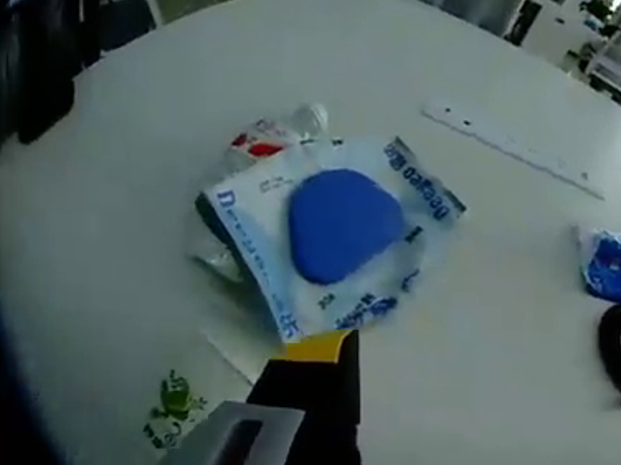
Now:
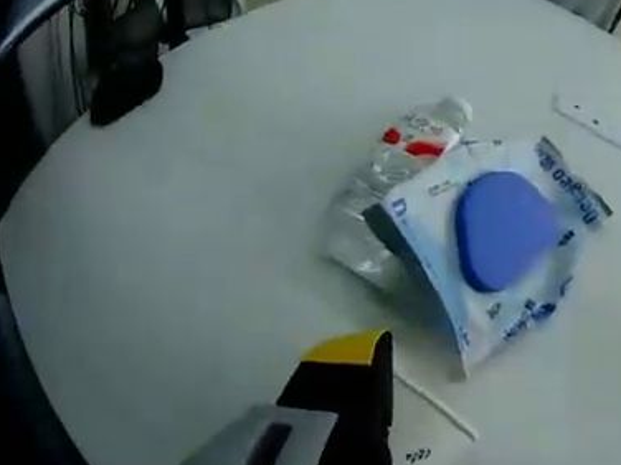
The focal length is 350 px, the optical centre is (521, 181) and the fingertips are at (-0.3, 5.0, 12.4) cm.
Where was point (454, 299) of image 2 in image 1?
[281, 288]
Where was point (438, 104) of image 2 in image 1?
[295, 111]
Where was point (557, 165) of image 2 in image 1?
[408, 164]
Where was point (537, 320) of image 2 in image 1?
[376, 314]
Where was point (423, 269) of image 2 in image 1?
[243, 257]
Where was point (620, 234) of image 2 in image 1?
[481, 230]
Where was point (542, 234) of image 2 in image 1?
[384, 230]
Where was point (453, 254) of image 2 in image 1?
[285, 247]
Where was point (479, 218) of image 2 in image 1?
[310, 213]
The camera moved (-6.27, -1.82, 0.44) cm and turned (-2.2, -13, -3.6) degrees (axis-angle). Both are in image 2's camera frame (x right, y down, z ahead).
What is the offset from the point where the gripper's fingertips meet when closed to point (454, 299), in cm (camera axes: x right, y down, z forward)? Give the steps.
Match in image 1: (281, 288)
Lens distortion: too large to triangulate
Depth by eye ≈ 17.9 cm
Right of the camera ≈ -3.7 cm
Down from the camera ≈ 6.4 cm
From the fingertips = (right, down, depth) - fingertips = (-3.7, 6.4, 17.9) - (-0.3, 5.0, 12.4) = (-3.4, 1.4, 5.5) cm
Between the fingers? no
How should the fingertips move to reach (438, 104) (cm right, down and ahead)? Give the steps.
Match in image 1: (295, 111)
Lens distortion: too large to triangulate
Depth by eye ≈ 29.4 cm
Right of the camera ≈ -7.3 cm
Down from the camera ≈ -6.7 cm
From the fingertips = (right, down, depth) - fingertips = (-7.3, -6.7, 29.4) - (-0.3, 5.0, 12.4) = (-7.0, -11.7, 17.0) cm
Between the fingers? no
